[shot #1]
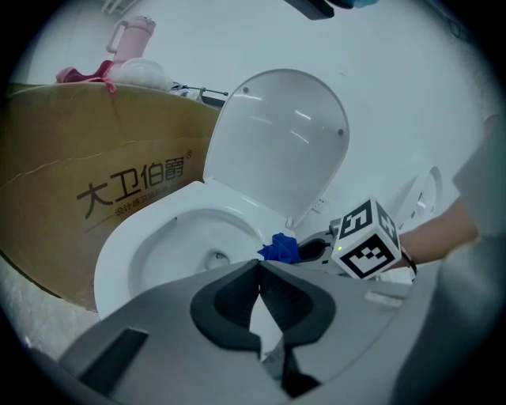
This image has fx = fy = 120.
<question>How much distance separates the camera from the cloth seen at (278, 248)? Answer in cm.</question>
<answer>About 21.6 cm.</answer>
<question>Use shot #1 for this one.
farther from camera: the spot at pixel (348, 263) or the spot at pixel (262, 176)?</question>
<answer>The spot at pixel (262, 176).</answer>
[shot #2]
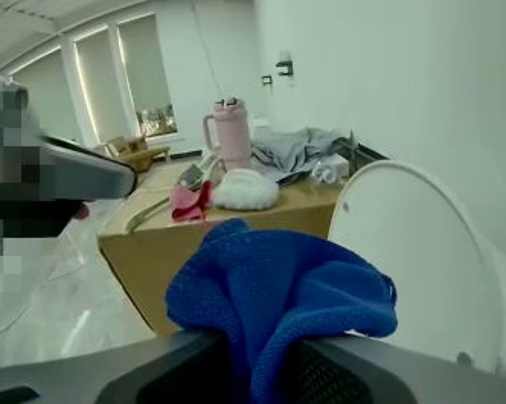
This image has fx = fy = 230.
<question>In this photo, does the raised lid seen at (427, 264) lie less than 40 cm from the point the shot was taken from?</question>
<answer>Yes.</answer>
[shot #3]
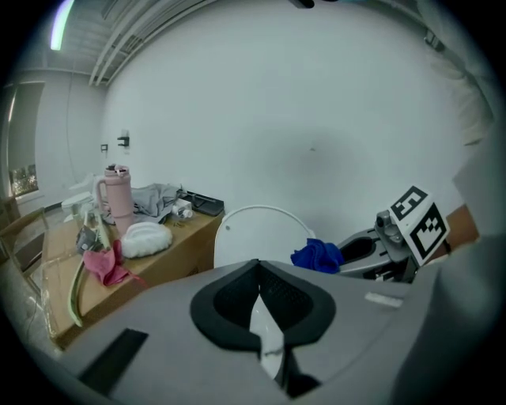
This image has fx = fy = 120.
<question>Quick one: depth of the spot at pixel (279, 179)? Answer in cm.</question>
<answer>About 56.7 cm.</answer>
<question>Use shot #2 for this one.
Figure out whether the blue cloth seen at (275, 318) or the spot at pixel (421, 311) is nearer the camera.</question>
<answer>The blue cloth seen at (275, 318).</answer>
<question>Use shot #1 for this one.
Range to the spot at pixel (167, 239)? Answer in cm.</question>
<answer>About 27.6 cm.</answer>
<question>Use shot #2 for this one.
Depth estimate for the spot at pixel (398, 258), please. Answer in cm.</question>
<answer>About 23.6 cm.</answer>
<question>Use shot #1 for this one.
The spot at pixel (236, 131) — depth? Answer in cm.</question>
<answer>About 31.4 cm.</answer>
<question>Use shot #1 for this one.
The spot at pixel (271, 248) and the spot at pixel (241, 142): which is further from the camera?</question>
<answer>The spot at pixel (241, 142).</answer>
